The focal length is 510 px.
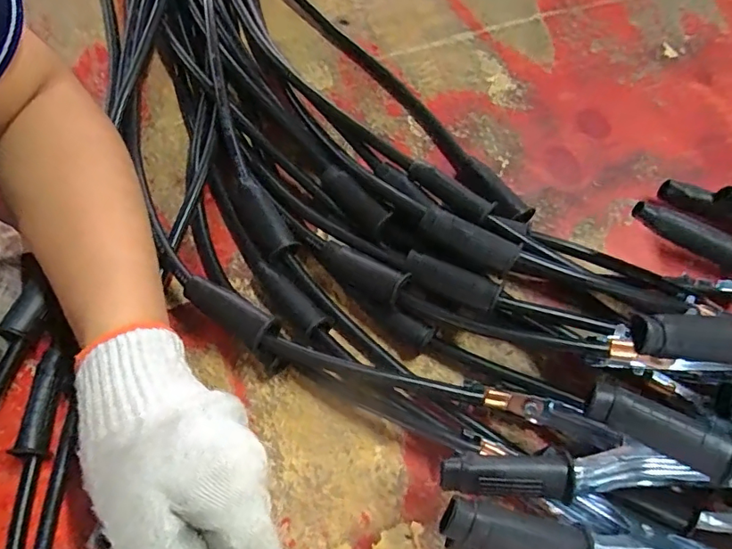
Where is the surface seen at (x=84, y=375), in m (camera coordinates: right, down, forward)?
(-0.127, 0.046, 0.228)

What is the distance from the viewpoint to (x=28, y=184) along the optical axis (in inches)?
10.84

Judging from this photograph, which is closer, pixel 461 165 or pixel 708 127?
pixel 461 165

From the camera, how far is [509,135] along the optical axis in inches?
15.50

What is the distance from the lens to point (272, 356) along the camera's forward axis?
29.4 cm

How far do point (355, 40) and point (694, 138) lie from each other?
285mm

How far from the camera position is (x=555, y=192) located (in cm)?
37.1

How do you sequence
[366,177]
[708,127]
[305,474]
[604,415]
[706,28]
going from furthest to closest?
[706,28] > [708,127] > [366,177] > [305,474] > [604,415]

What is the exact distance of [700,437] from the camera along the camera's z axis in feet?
0.72

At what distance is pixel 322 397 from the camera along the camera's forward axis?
31.1 cm

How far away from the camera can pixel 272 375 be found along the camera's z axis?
31.7 centimetres

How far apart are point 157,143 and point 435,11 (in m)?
0.27

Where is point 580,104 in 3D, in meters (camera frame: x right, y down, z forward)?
(0.175, -0.138, 0.412)

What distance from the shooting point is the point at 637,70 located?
43.4 centimetres

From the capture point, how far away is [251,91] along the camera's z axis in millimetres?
377

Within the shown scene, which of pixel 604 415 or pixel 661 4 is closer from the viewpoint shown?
pixel 604 415

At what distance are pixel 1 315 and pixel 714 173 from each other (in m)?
0.50

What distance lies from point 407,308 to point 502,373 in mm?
69

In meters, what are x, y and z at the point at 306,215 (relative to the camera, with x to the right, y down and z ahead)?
(-0.040, -0.040, 0.340)

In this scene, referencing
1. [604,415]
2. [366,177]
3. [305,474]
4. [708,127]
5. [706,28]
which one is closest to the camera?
[604,415]

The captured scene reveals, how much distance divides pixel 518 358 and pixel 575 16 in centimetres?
31.9

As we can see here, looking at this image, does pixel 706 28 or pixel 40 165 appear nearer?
pixel 40 165

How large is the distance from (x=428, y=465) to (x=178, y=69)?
1.159 ft
